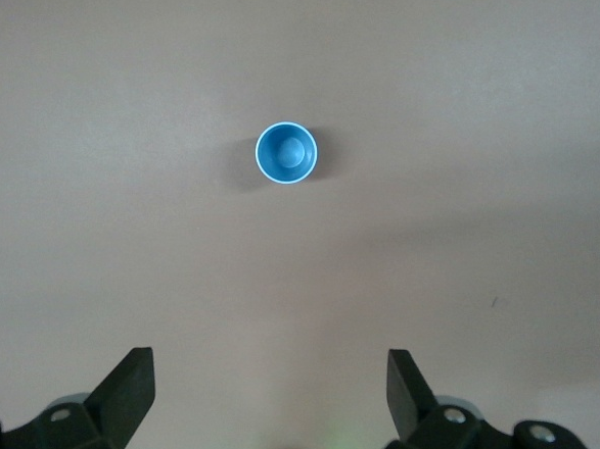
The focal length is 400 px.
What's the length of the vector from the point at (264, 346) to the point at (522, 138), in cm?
around 52.8 cm
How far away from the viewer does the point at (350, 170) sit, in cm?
around 61.3 cm
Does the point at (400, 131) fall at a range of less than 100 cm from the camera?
yes
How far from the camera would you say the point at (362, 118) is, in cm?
around 59.9 cm
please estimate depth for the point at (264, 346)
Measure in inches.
around 26.1 in
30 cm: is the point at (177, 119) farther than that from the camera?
yes
